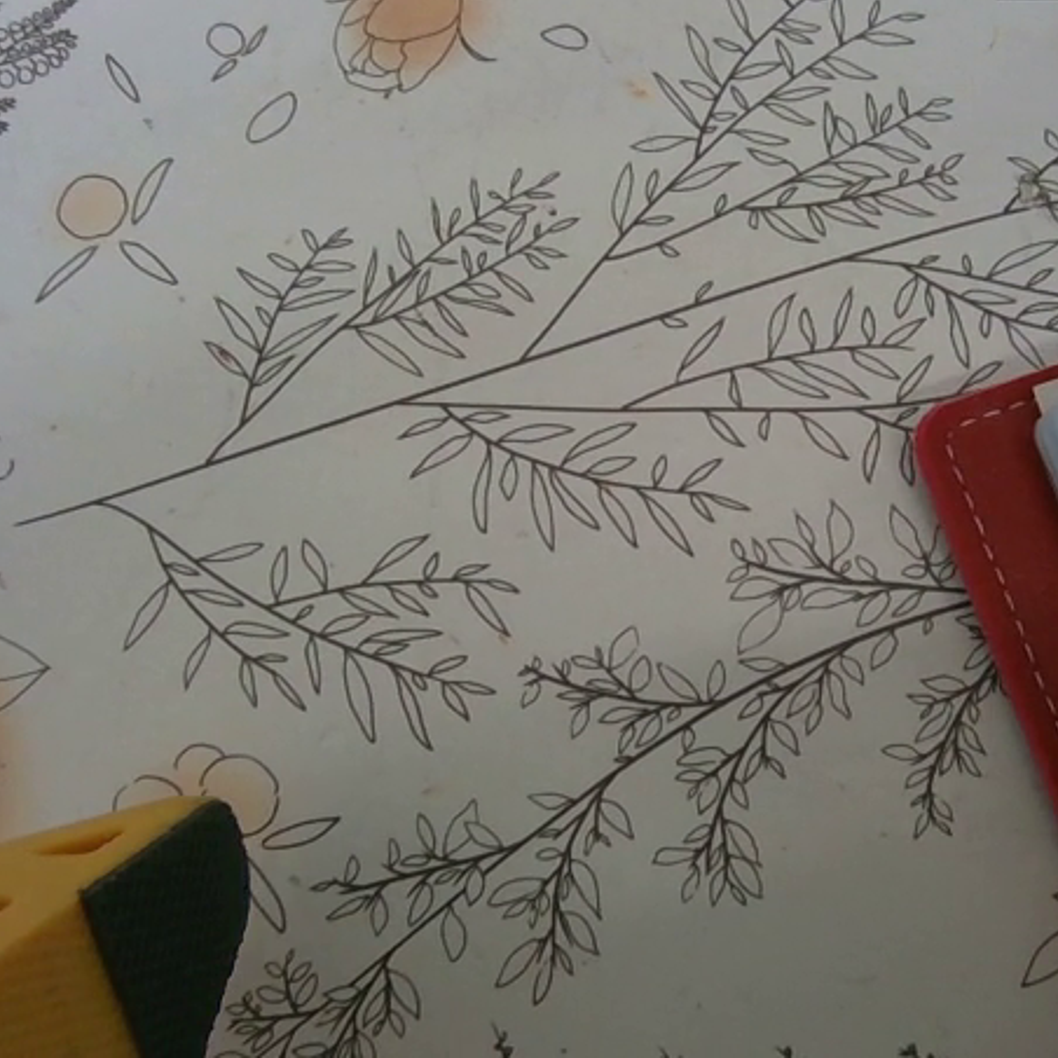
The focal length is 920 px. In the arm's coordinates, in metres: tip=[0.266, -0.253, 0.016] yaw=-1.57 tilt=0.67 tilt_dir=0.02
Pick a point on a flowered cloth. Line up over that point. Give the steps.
Flowered cloth: at (511, 216)
Going straight down, the gripper lands at: (684, 829)
Gap right in the image ≈ -0.020 m
Gap up in the image ≈ 0.074 m
Image right, in the arm's axes = (cos(yaw), sin(yaw)) = (cos(-1.57), sin(-1.57)) = (0.001, -1.000)
Image up, in the arm's axes = (-sin(yaw), cos(yaw)) = (1.000, 0.001)
Move = gap right · image right + gap up · image up = -0.020 · (0.001, -1.000) + 0.074 · (1.000, 0.001) = (0.074, 0.020) m
Target = tip + move = (0.266, -0.253) + (0.074, 0.020) = (0.340, -0.233) m
Length of the move = √(0.074² + 0.020²) = 0.077 m
Lined up before moving (within 0.02 m)? 0.077 ≥ 0.02, so no
